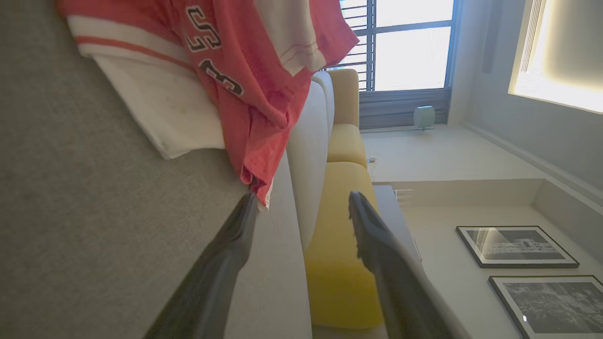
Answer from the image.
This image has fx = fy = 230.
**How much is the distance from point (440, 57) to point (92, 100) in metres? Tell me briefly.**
Around 3.68 metres.

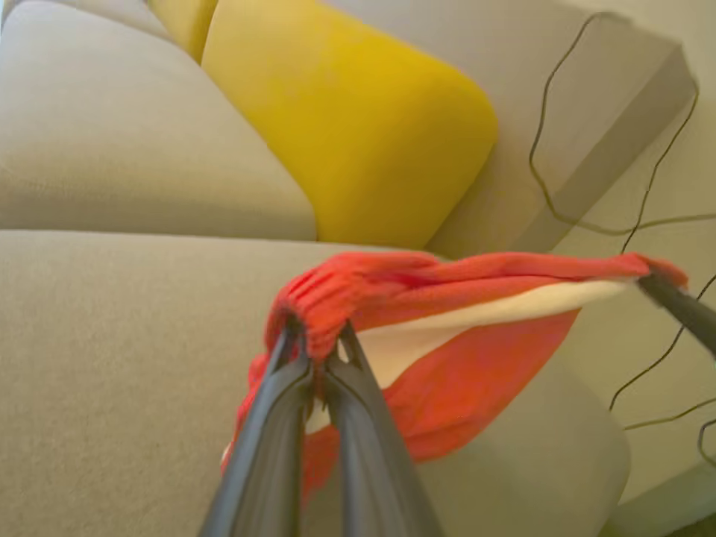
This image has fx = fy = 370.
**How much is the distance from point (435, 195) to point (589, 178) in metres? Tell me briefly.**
Around 0.30 metres.

